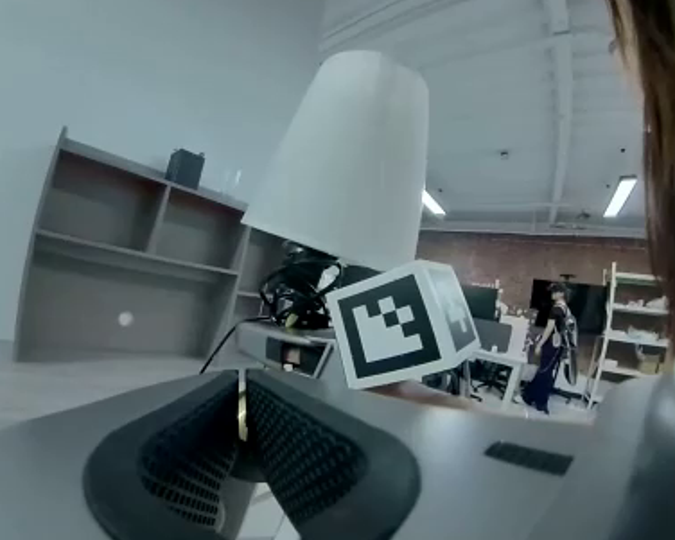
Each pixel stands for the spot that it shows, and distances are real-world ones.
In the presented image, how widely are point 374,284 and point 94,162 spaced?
70.5 centimetres

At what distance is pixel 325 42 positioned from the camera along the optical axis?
192.2cm

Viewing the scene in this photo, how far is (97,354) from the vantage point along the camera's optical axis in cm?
55.7

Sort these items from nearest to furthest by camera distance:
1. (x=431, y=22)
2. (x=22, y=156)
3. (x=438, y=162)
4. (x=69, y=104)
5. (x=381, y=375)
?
(x=381, y=375) → (x=22, y=156) → (x=69, y=104) → (x=431, y=22) → (x=438, y=162)

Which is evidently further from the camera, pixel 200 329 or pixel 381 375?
pixel 200 329

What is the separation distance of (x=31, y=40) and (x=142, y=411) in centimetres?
102.5

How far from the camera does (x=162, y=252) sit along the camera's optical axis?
72.5 centimetres

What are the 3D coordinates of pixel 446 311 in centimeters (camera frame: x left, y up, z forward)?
(-6.3, -2.4, 16.3)

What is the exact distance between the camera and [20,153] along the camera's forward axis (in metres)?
0.338

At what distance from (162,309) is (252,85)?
960 mm

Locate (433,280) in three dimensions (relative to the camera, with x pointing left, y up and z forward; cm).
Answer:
(-5.6, -0.7, 16.6)

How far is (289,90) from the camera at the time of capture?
1.119 metres

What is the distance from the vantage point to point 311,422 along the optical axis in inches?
3.13

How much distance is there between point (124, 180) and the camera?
582 millimetres

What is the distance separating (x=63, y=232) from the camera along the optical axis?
1.512ft

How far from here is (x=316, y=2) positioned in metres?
1.255

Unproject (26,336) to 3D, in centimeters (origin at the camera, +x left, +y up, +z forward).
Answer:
(77.5, -20.9, 39.5)

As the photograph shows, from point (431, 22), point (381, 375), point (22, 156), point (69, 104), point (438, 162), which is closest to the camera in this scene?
point (381, 375)

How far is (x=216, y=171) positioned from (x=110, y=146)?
379mm

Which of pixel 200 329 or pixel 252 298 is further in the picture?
pixel 252 298

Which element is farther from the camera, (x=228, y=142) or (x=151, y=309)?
(x=228, y=142)

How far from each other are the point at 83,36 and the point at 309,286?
39.00 inches

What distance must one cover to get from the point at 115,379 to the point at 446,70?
3026 mm
